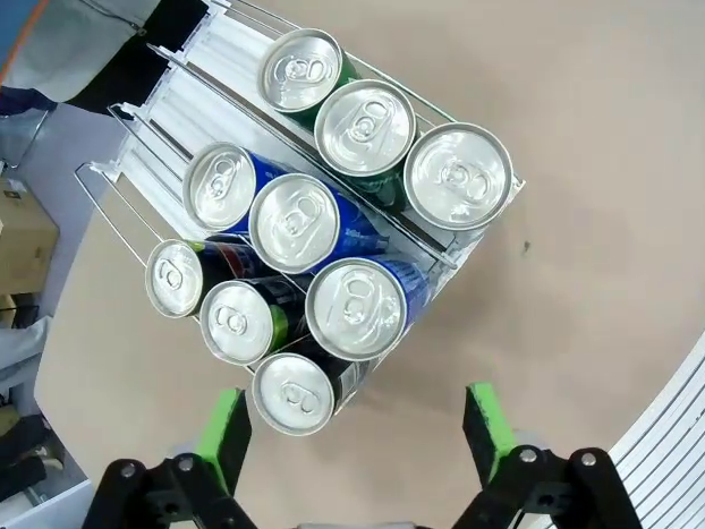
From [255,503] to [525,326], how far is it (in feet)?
1.100

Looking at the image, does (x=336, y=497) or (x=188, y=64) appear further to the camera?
(x=188, y=64)

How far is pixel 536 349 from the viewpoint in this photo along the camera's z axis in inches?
12.13

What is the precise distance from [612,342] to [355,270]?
24.3cm

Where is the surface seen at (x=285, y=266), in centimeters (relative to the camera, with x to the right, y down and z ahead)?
(-3.5, 0.1, 21.0)

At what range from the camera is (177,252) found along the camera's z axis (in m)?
0.253

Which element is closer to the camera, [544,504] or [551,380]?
[544,504]

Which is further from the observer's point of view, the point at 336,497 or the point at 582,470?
the point at 336,497

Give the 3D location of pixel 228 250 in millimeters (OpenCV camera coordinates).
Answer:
(-87, -10, 278)

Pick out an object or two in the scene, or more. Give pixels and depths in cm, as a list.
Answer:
- dispenser [164, 104]: 39.4 cm

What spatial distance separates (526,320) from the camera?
31.0cm

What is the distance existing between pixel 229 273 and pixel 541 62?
0.306 m

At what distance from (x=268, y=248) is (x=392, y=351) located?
171mm

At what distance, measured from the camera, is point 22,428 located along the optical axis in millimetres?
1571

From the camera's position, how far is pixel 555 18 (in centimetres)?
28.8

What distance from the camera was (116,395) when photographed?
43.7cm

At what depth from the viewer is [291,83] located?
209 millimetres

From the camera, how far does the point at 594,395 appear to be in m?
0.294
